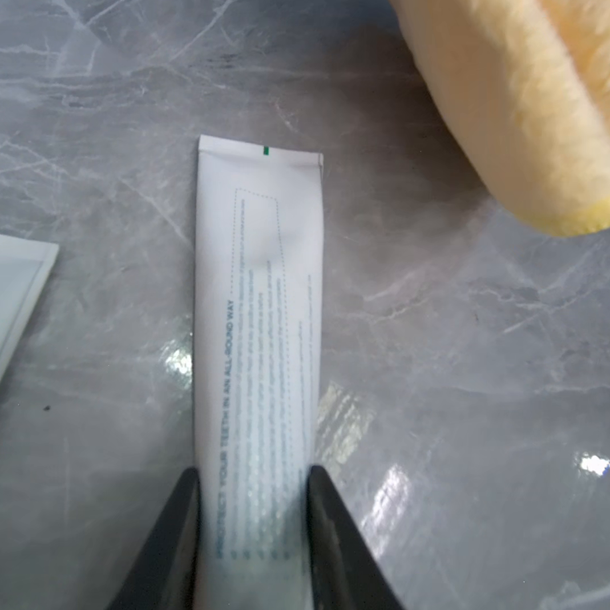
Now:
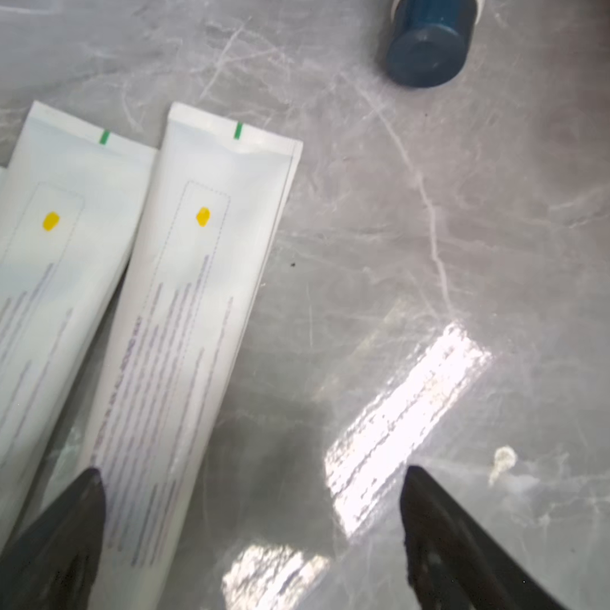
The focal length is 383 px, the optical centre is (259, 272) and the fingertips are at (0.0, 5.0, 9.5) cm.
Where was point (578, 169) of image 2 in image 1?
[387, 257]
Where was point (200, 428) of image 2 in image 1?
out of view
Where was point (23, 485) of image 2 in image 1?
out of view
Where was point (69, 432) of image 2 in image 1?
out of view
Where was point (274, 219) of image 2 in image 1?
[3, 341]
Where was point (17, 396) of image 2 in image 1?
out of view
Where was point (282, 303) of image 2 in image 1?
[26, 467]
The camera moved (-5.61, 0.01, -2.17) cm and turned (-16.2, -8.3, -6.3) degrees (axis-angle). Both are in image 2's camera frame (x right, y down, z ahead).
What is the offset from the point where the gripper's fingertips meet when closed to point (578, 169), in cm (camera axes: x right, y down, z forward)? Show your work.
In image 1: (387, 257)
Lens distortion: small
Corrected for the turn = (387, 257) rotated by (16.2, 8.3, 6.3) degrees = (468, 159)
Shift in x = 468 - 578 = -110 px
Pixels from centre = 468 - 259 = 209 px
Depth = (focal length * move right - pixels from centre * move ahead) / shift = (383 * (-5.61) - 209 * (-2.17)) / (-110) = (-2148.63 - (-453.53)) / (-110) = -1695.1 / (-110) = 15.4 cm
Right of the camera ≈ 12.9 cm
Down from the camera ≈ -3.9 cm
From the fingertips = (right, down, depth) - fingertips = (12.9, -3.9, 15.4) - (0.0, 5.0, 9.5) = (12.9, -8.9, 5.9) cm
Is that point where the fingertips would close? no
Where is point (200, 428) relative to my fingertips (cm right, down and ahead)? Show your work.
In image 1: out of view, so can't triangulate
Depth by eye ≈ 12.4 cm
Right of the camera ≈ -1.9 cm
Down from the camera ≈ 4.7 cm
From the fingertips = (right, down, depth) - fingertips = (-1.9, 4.7, 12.4) - (0.0, 5.0, 9.5) = (-1.9, -0.3, 2.9) cm
Is that point where the fingertips would close? no
